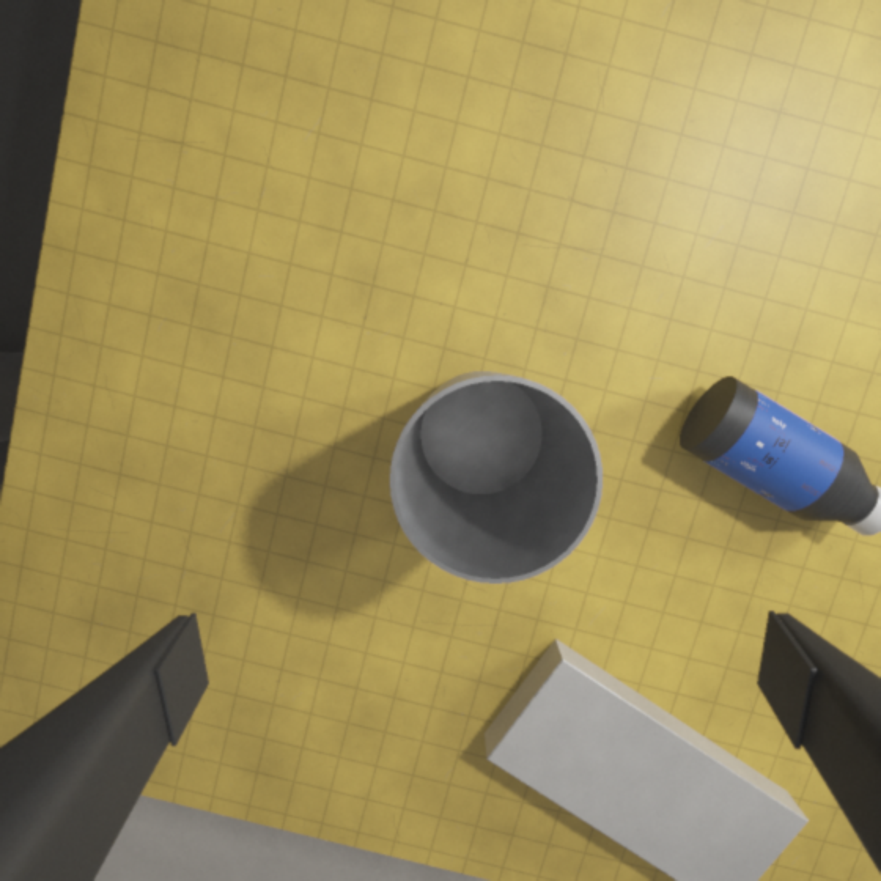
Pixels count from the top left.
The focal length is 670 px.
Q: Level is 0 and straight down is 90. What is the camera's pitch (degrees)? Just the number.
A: 81
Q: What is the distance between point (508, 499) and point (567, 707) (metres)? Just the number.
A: 0.143
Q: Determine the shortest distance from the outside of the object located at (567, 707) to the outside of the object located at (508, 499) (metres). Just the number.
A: 0.108
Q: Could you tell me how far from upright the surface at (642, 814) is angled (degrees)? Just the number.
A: 90
